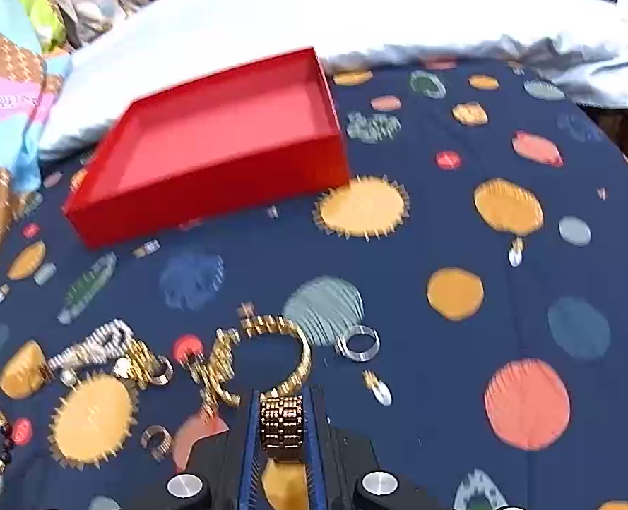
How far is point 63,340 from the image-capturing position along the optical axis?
0.286m

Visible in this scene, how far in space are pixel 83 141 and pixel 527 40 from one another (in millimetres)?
607

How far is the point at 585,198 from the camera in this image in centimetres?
28.4

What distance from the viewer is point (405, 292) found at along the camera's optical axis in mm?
258

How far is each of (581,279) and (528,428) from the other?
107 mm

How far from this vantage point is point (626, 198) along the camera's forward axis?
27.6cm

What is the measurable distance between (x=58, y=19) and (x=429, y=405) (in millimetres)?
1201

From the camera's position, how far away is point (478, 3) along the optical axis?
0.590 meters

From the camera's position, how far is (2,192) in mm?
456

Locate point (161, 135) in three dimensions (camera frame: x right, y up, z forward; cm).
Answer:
(-18.4, 15.0, 50.1)

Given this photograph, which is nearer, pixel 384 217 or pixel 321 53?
pixel 384 217

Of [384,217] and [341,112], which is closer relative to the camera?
[384,217]

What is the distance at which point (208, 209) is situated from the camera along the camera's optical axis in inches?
13.50

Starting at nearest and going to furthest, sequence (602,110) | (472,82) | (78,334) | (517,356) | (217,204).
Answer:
(517,356), (78,334), (217,204), (472,82), (602,110)

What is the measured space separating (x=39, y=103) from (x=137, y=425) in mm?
633

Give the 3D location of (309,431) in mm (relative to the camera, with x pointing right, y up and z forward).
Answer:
(-1, -41, 97)

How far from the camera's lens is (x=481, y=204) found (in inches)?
11.73
